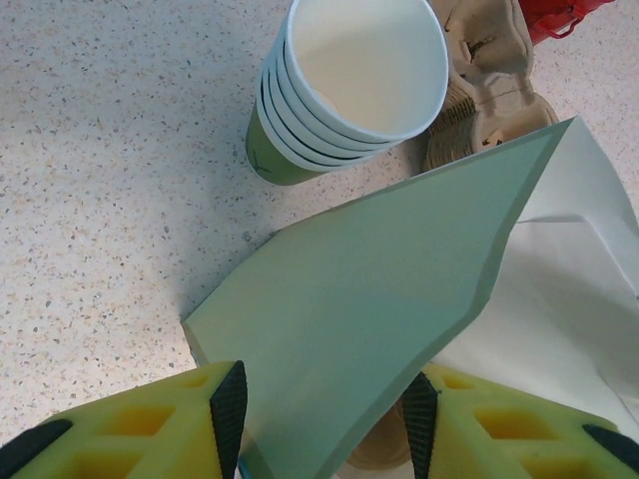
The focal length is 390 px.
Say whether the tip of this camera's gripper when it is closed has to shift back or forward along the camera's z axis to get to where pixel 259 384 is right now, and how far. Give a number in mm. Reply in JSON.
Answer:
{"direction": "forward", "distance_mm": 29}

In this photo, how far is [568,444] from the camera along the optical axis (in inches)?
2.24

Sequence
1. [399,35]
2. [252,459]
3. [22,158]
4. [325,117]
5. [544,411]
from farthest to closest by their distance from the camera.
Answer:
[22,158] > [399,35] > [325,117] > [252,459] > [544,411]

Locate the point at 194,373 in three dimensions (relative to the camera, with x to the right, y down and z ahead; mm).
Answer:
(-26, 28, 81)

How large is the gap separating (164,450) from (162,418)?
15 mm

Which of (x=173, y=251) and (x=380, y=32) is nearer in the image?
(x=380, y=32)

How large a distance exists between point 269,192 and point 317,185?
0.046 m

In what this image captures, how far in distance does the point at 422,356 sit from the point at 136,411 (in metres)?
0.057

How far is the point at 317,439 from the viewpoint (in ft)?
0.272

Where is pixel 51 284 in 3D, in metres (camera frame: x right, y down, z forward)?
(-0.191, 0.033, 0.274)

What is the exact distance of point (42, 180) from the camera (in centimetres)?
27.7

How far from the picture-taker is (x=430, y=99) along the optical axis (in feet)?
0.654

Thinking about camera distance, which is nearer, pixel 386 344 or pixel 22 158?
pixel 386 344

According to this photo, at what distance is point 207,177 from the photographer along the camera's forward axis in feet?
1.053

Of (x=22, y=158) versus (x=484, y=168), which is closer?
(x=484, y=168)

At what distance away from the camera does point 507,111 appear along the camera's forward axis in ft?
1.053

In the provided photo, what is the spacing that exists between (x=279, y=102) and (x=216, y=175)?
13.8 cm

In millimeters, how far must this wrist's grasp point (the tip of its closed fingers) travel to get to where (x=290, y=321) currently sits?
56

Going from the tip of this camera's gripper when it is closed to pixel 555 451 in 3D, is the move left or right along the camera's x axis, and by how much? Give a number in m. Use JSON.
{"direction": "right", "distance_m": 0.033}

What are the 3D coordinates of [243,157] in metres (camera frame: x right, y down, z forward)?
(-0.065, -0.070, 0.334)

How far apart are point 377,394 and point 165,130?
29.3cm

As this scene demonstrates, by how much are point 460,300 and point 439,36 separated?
167 millimetres

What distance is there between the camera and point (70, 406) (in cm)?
27.2

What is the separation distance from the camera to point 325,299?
0.458 ft

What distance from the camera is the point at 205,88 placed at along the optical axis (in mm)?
327

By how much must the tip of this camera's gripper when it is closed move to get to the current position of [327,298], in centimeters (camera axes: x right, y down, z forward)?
(0.2, -1.3, 4.6)

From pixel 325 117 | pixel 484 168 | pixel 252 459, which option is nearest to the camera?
pixel 252 459
